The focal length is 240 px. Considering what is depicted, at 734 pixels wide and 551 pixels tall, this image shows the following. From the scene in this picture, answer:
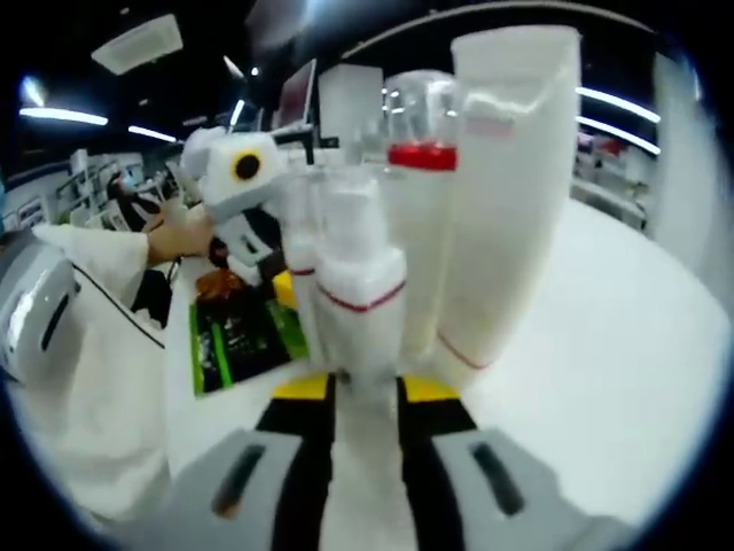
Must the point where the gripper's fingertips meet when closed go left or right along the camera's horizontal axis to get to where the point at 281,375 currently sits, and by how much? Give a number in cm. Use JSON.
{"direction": "left", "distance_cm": 6.7}

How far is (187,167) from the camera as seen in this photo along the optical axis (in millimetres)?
149

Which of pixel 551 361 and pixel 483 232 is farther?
pixel 551 361

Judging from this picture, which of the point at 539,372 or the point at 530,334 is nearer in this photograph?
the point at 539,372

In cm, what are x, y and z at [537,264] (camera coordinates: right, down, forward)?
(6.6, -0.3, 7.5)

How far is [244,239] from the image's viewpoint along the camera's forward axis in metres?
0.179

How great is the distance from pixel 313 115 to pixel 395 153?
5154mm

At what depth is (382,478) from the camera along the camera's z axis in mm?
87

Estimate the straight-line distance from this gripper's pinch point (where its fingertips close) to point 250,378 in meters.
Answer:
0.091

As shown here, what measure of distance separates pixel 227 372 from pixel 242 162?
15.8 centimetres

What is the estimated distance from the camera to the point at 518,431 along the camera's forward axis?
0.316ft

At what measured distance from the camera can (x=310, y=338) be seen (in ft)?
0.408

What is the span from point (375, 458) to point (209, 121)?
222.89 inches

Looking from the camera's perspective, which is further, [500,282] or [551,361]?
[551,361]

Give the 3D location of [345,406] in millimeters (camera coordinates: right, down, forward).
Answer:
(-11, 79, 126)

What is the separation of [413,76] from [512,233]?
0.269ft

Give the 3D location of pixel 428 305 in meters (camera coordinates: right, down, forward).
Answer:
(0.036, 0.019, 0.130)

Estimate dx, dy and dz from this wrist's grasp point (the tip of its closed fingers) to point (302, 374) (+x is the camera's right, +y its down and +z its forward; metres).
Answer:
(-0.053, 0.013, 0.018)

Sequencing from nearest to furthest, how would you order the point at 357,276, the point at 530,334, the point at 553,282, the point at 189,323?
the point at 357,276
the point at 530,334
the point at 189,323
the point at 553,282

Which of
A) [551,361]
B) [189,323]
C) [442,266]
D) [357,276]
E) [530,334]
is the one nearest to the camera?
[357,276]

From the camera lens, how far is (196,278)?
9.92 inches

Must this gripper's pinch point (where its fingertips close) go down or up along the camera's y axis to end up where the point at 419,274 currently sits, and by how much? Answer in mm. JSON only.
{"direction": "up", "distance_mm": 54}

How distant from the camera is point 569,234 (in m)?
0.341

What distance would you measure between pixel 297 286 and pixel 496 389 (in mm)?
136

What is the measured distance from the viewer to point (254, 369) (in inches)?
5.69

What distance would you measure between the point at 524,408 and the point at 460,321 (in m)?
0.081

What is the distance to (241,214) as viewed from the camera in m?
0.190
